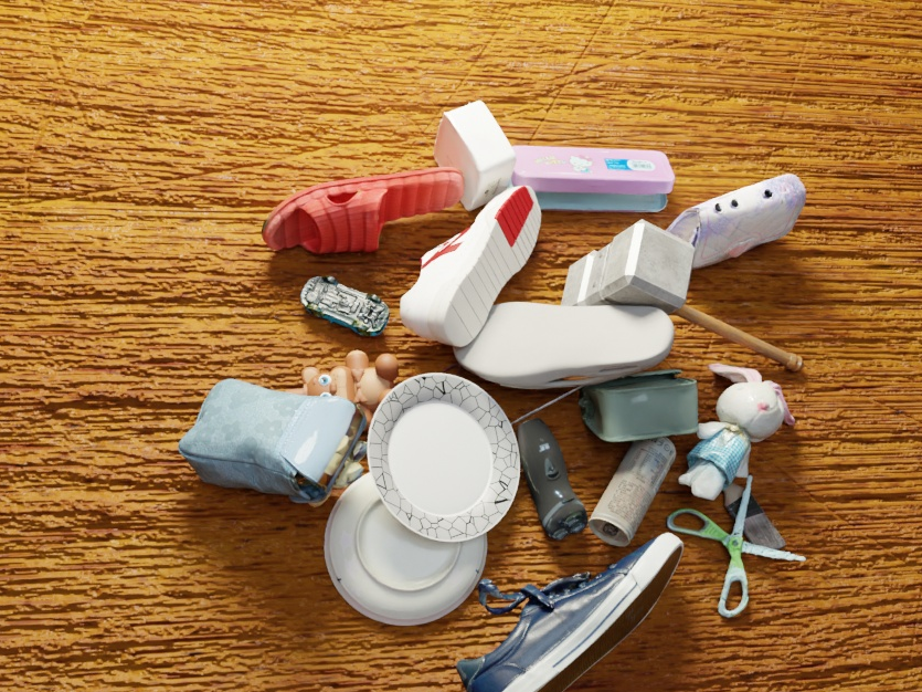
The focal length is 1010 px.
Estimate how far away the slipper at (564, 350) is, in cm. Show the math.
Edge pixels: (454, 349), (670, 349)
Actual size across the view ~ 25.1 cm
Size in the image = 670 - 454 = 216 px
Depth = focal length * actual size / size in the image = 1010 * 25.1 / 216 = 117.4 cm
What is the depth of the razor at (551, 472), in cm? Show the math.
Edge pixels: (525, 421), (570, 533)
Actual size across the view ~ 13.9 cm
Size in the image = sqrt((570 - 525)**2 + (533 - 421)**2) = 121 px
Depth = focal length * actual size / size in the image = 1010 * 13.9 / 121 = 116.0 cm
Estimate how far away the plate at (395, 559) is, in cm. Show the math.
Edge pixels: (326, 523), (468, 597)
Actual size across the view ~ 17.8 cm
Size in the image = sqrt((468 - 326)**2 + (597 - 523)**2) = 160 px
Depth = focal length * actual size / size in the image = 1010 * 17.8 / 160 = 112.4 cm
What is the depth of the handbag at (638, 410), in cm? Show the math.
Edge pixels: (581, 413), (697, 398)
Actual size across the view ~ 13.9 cm
Size in the image = sqrt((697 - 581)**2 + (413 - 398)**2) = 117 px
Depth = focal length * actual size / size in the image = 1010 * 13.9 / 117 = 120.0 cm
